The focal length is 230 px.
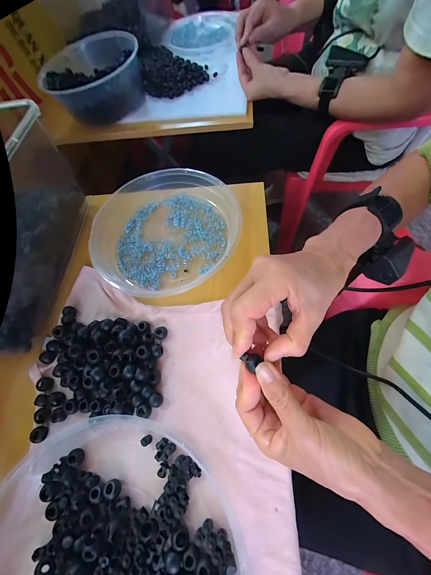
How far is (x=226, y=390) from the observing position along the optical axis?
248mm

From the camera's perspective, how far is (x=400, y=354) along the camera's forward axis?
0.276 meters

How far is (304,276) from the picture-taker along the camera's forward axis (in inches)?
7.05

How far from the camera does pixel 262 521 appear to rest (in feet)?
0.667

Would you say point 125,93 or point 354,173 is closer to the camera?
point 125,93

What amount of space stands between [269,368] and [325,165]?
584 mm

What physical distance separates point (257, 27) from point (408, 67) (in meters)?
0.302

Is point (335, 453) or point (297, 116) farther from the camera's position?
point (297, 116)

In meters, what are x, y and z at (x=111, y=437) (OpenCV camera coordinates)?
(-0.111, 0.160, 0.243)

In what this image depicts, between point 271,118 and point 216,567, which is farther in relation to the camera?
point 271,118

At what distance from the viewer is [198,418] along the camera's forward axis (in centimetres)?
24.0

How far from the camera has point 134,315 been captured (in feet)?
0.949

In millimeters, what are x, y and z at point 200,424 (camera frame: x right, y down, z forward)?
(-15, 143, 237)

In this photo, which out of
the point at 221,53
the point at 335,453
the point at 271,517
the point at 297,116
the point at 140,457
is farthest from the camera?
the point at 221,53

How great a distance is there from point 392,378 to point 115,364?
331 millimetres

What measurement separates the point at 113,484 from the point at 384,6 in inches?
28.54

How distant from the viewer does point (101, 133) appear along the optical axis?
1.811ft

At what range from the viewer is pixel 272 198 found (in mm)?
970

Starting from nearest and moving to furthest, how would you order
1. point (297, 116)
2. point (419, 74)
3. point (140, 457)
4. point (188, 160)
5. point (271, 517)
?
point (271, 517)
point (140, 457)
point (419, 74)
point (297, 116)
point (188, 160)

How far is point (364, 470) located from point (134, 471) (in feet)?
0.676

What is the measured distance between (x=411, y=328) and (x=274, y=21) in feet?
2.099

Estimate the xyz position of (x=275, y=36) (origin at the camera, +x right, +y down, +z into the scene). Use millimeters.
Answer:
(136, -564, 511)

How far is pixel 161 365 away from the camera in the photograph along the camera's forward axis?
26.6 cm
